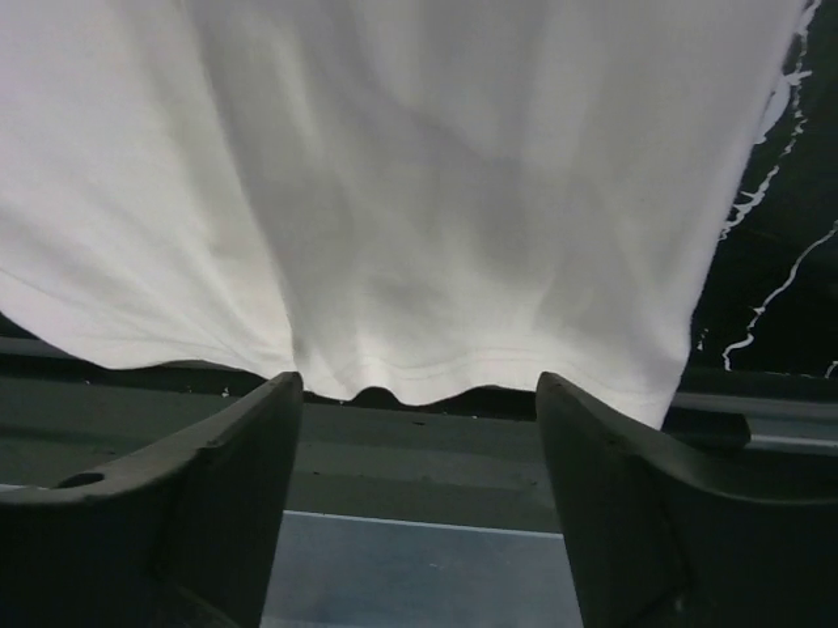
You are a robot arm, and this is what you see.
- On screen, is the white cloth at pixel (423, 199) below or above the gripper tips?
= above
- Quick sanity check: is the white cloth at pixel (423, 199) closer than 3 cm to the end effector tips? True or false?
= false
